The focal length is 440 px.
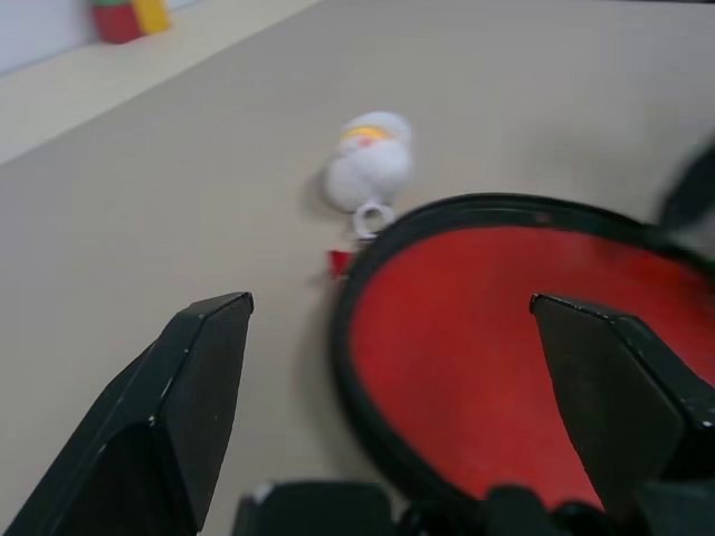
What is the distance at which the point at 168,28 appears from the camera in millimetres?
635

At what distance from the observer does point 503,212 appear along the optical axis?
0.762 feet

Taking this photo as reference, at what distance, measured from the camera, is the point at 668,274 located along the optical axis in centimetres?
20.3

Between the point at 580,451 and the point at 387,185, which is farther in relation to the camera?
the point at 387,185

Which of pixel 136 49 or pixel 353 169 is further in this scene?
pixel 136 49

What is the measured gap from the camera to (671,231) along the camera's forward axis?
0.18 meters

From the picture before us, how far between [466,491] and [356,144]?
0.644 ft

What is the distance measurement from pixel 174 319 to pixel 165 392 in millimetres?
17

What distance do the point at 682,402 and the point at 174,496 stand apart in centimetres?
7.3

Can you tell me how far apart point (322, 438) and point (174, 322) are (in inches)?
4.11

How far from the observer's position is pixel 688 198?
0.18 metres

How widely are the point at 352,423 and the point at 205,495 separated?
3.78 inches

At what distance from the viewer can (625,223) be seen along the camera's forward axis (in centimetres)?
22.2

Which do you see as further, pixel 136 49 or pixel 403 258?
pixel 136 49

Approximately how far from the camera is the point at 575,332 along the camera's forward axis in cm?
8.5

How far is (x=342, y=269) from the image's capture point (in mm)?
221

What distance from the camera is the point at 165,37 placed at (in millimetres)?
601

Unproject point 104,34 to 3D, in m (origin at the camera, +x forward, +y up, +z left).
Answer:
(0.594, 0.323, 0.348)

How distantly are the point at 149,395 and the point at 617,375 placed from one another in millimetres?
72

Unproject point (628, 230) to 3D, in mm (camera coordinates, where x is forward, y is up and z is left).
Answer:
(220, 20, -135)

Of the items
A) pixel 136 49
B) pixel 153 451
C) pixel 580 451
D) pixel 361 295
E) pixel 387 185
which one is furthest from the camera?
pixel 136 49

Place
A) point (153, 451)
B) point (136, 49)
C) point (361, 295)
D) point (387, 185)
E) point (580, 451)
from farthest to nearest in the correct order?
1. point (136, 49)
2. point (387, 185)
3. point (361, 295)
4. point (580, 451)
5. point (153, 451)

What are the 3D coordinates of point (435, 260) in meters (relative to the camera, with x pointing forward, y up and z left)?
(0.217, 0.005, -0.037)
